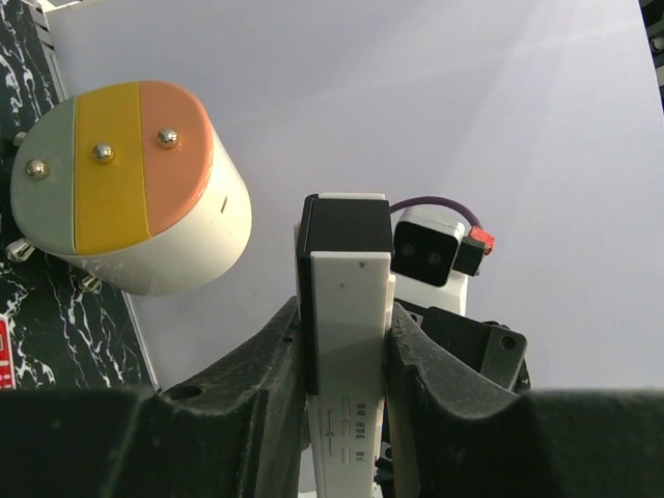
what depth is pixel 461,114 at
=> 76.2 cm.
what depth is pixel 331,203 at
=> 12.2 cm.
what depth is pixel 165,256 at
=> 52.8 cm.
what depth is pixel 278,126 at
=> 78.5 cm.
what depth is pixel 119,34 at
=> 78.3 cm.
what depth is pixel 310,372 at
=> 12.7 cm.
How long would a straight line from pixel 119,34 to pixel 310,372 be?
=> 84.8 cm.
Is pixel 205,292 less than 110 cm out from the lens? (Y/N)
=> Y.
